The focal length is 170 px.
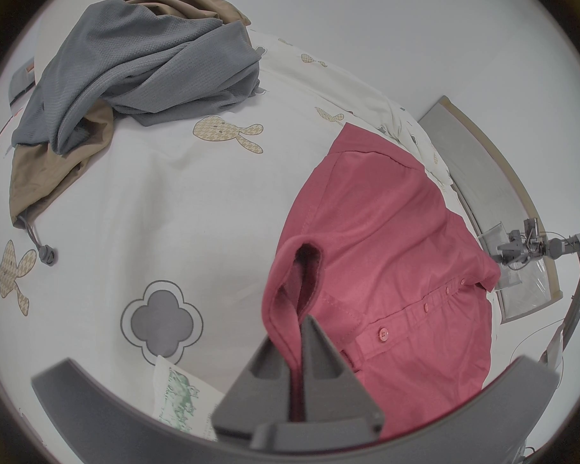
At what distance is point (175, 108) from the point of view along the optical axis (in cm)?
12.1

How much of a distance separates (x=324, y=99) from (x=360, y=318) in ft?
1.63

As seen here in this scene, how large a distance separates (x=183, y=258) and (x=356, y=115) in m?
0.55

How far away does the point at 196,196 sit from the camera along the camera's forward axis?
0.367 ft

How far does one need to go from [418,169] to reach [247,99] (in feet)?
0.91

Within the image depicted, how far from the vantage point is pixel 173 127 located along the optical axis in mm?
127

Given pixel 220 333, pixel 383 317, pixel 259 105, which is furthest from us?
pixel 259 105

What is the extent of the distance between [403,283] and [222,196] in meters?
0.19

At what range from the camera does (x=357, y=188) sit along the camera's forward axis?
0.464 feet

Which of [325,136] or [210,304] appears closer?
[210,304]

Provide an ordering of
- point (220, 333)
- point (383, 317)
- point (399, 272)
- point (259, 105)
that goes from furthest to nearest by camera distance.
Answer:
point (259, 105), point (399, 272), point (383, 317), point (220, 333)

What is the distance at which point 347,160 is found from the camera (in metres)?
0.15

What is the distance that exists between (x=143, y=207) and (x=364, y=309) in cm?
17.9

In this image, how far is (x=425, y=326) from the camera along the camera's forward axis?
0.446ft

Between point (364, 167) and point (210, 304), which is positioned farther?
point (364, 167)

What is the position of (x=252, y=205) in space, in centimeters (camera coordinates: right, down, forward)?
(-3.1, -2.2, 13.1)

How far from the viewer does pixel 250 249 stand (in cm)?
11.4

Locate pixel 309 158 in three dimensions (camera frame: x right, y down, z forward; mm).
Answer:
(24, -92, 193)

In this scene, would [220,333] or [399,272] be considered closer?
[220,333]

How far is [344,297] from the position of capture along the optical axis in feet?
0.36

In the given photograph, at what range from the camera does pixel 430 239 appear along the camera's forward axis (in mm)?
187

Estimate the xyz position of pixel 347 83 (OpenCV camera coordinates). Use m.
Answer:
(0.169, -0.443, 0.365)

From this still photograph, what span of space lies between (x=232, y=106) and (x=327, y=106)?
0.28m
